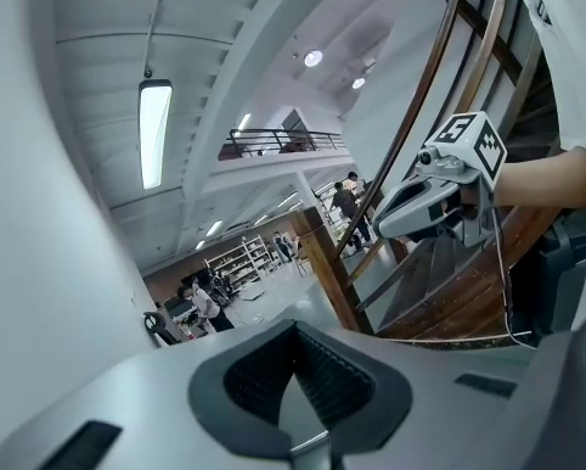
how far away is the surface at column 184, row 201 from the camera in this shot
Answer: ~8.6 ft
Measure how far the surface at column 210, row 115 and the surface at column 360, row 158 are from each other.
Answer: ~5.9 ft
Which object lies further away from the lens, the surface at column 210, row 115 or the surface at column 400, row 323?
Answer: the surface at column 210, row 115
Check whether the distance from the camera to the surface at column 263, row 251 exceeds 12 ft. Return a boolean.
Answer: true
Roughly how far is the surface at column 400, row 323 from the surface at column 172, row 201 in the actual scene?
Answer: ~10.4 ft
